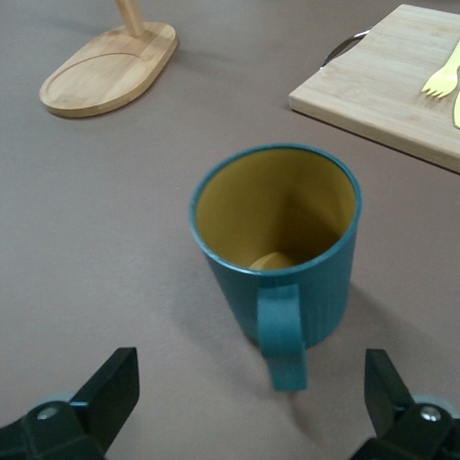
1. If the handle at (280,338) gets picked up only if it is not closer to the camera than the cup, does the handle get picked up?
no
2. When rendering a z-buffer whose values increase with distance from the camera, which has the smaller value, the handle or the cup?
the handle
